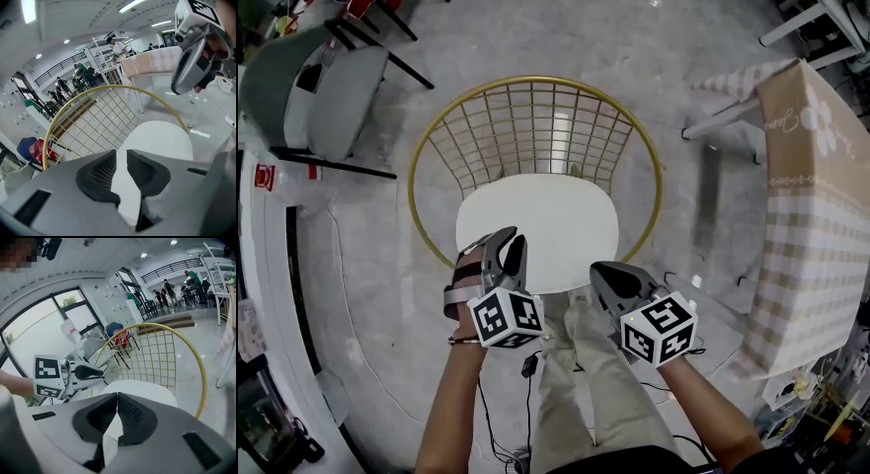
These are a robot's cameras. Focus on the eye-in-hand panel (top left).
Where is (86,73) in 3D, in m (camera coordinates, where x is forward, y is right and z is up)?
(3.402, -1.824, 2.528)

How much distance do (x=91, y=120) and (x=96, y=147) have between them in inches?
28.61

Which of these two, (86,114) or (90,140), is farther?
(86,114)

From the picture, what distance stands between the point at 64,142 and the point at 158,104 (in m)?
2.184

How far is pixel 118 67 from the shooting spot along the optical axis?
61.87 inches

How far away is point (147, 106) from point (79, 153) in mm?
1451

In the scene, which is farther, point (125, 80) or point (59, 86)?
point (59, 86)

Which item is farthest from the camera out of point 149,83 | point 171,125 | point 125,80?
point 149,83

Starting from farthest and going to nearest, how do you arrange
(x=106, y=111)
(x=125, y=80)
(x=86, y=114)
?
1. (x=86, y=114)
2. (x=106, y=111)
3. (x=125, y=80)

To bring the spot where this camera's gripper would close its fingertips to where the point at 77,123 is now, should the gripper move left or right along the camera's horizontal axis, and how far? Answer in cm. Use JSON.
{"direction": "left", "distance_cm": 115.1}

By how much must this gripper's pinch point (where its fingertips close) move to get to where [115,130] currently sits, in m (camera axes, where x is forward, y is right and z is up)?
(0.976, -0.054, -0.148)

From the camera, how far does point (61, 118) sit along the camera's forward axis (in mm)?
2114

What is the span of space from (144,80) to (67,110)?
2.753 metres

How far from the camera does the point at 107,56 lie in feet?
7.210

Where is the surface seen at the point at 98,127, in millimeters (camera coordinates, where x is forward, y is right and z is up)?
(1317, -369, -182)

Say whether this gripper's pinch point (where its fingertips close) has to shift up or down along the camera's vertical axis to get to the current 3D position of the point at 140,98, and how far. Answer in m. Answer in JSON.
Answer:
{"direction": "up", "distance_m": 0.324}

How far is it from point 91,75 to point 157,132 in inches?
181.08

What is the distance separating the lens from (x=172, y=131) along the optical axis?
0.251 m

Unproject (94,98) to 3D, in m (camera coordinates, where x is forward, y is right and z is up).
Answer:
(2.521, -0.900, 0.721)

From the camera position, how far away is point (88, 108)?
7.112 feet

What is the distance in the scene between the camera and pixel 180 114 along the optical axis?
2.535 ft

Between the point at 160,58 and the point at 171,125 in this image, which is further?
the point at 160,58

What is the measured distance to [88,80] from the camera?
3790mm

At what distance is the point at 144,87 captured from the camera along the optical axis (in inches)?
38.19

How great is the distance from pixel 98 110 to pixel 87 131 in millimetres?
628

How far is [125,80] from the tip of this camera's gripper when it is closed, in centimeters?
80.3

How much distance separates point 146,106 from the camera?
3.822 feet
